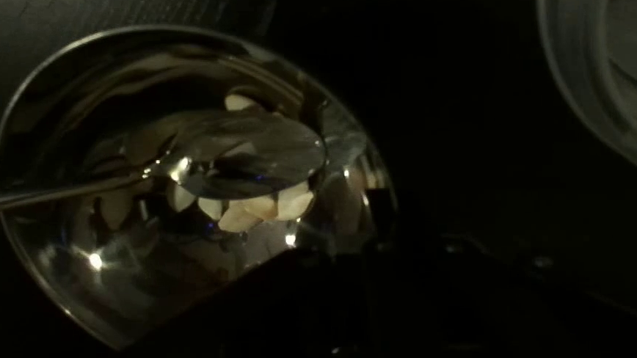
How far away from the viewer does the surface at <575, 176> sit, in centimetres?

24.0 centimetres

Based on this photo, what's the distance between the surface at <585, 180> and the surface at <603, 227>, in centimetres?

2.6 centimetres

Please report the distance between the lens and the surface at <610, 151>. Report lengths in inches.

9.2 inches

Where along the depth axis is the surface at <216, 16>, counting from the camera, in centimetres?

22.1 centimetres

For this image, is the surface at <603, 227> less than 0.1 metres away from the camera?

nope

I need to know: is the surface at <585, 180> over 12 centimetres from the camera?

yep

